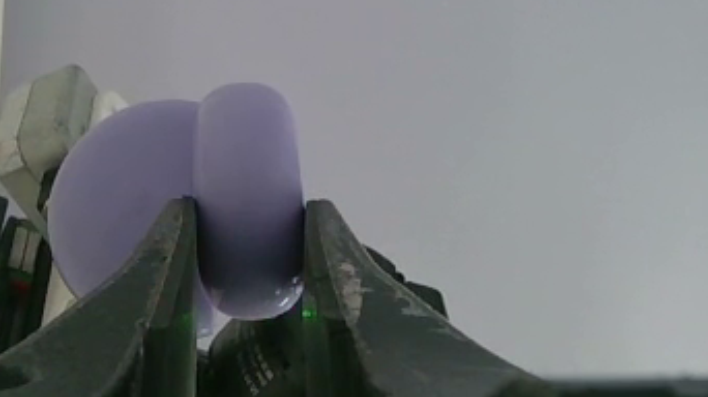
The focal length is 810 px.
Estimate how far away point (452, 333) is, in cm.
8.7
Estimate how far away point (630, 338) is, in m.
0.940
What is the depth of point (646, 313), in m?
0.942
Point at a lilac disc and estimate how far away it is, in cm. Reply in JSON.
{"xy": [247, 168], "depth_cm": 14.0}
